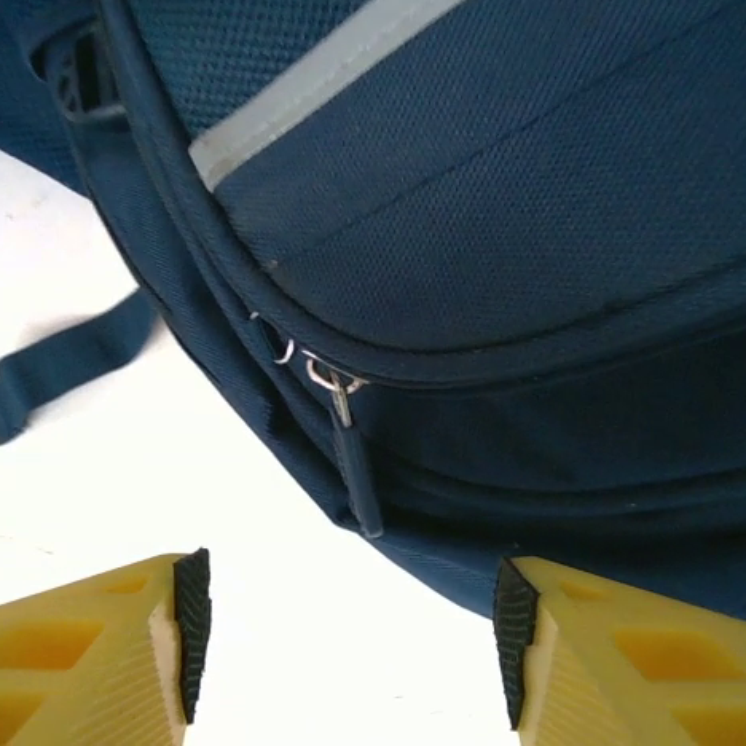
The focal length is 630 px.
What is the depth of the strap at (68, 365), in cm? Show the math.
Actual size ≈ 2.4 cm
Endpoints: (50, 336), (81, 384)
Size in pixels = √((81 − 50)² + (384 − 336)²) = 57 px
Distance = focal length × actual size / size in pixels = 630 × 2.4 / 57 = 26.5 cm
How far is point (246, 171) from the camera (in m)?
0.111
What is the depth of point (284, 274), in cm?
11.2
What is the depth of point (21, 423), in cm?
25.9
